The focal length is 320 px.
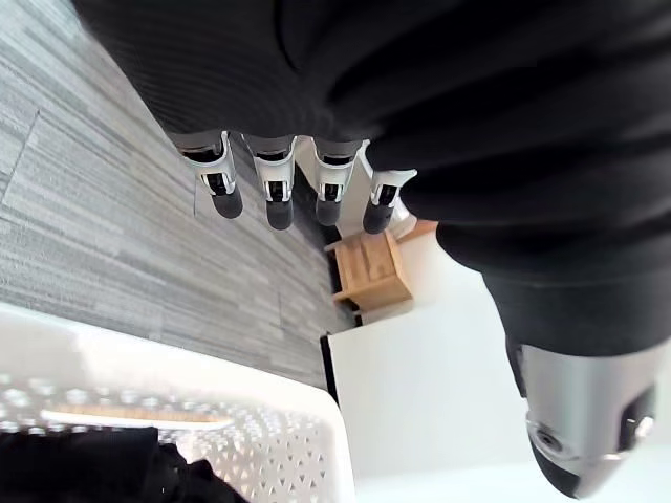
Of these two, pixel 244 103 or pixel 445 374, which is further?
pixel 445 374

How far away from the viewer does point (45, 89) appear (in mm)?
694

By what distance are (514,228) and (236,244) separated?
1.09m

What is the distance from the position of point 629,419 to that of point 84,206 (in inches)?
35.33

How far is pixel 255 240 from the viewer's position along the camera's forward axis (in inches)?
46.33

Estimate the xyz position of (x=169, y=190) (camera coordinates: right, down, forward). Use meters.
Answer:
(-0.497, -0.205, 0.904)

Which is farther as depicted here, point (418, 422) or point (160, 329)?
point (418, 422)

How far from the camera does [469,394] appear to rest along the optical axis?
4.344 feet

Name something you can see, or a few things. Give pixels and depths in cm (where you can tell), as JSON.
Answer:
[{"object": "white panel", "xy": [440, 378], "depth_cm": 139.8}, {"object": "small wooden cabinet", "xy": [372, 270]}, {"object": "white laundry basket", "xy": [158, 362]}]

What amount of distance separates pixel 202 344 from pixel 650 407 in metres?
0.90

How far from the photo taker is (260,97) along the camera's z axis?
0.226ft

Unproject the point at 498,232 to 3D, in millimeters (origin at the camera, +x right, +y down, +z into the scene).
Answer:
(31, -6, 64)

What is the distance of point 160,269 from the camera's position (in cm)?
79.9

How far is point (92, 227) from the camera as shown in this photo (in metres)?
0.69

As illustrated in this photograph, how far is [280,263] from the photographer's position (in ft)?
4.17

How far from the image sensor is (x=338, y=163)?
0.511 ft

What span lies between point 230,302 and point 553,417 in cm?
96.4

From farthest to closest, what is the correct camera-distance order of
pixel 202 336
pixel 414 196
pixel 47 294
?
pixel 202 336
pixel 47 294
pixel 414 196
